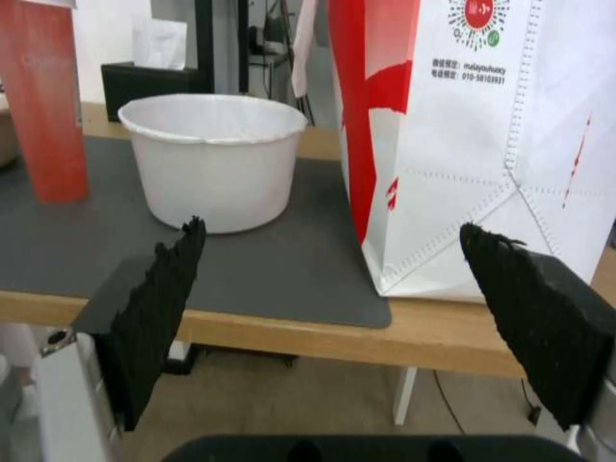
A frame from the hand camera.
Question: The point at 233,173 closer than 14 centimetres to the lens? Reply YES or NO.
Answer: NO

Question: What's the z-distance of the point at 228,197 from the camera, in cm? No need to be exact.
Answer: It's roughly 35 centimetres from the lens.

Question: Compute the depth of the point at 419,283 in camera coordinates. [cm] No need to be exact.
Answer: Roughly 30 centimetres.

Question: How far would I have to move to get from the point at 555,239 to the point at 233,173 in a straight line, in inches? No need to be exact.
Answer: Around 12 inches.

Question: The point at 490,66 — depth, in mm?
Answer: 245 millimetres from the camera.

